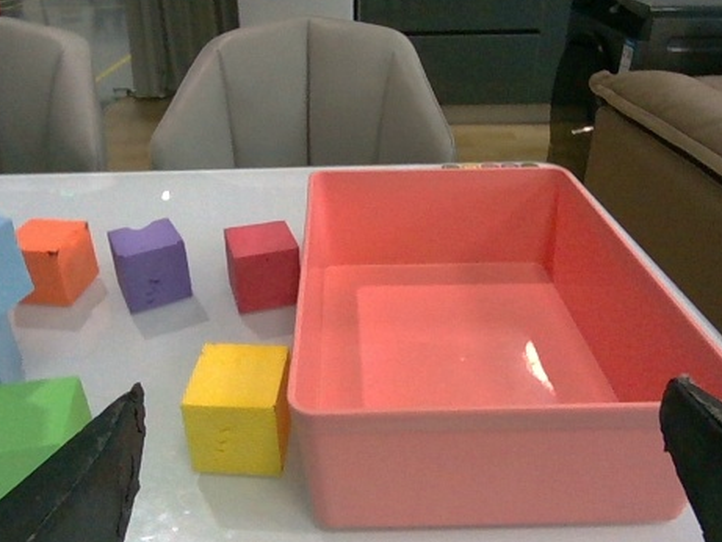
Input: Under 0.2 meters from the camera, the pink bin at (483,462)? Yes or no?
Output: No.
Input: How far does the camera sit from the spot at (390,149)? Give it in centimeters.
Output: 102.3 centimeters.
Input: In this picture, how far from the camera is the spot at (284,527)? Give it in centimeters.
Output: 37.9 centimeters.
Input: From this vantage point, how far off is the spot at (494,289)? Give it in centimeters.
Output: 60.4 centimeters.
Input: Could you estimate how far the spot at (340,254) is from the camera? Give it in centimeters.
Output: 63.3 centimeters.
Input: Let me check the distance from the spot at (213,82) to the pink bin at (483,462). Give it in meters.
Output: 0.844 meters.
